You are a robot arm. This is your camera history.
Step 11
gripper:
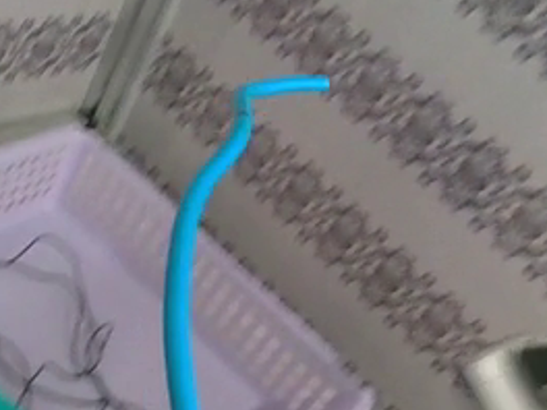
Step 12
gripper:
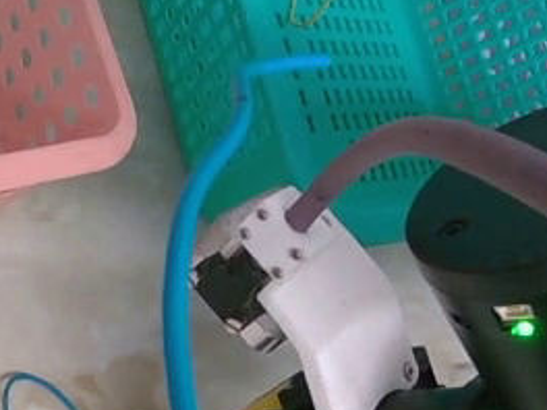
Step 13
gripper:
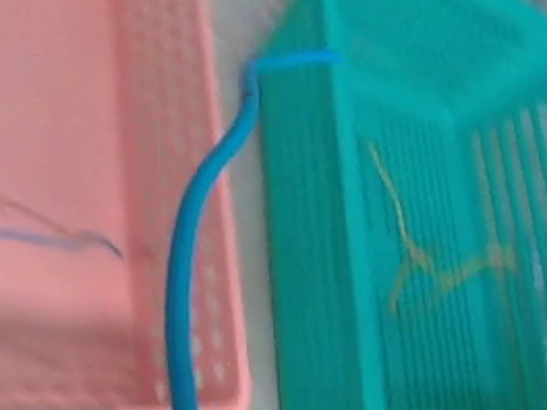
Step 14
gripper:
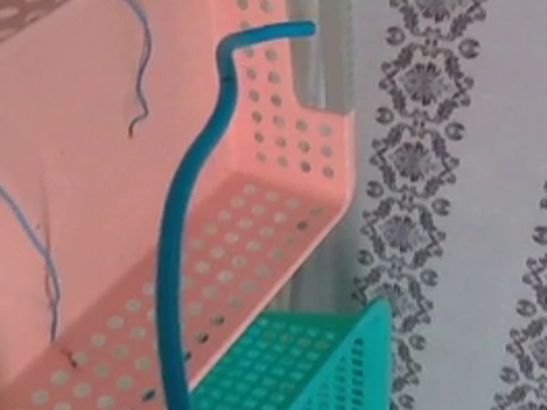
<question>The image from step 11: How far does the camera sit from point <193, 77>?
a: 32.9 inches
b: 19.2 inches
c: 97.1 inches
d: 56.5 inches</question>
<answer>a</answer>
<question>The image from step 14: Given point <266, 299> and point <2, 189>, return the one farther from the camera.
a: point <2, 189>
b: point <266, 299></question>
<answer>b</answer>
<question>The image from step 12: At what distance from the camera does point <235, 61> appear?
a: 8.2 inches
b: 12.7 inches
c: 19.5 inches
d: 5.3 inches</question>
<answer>b</answer>
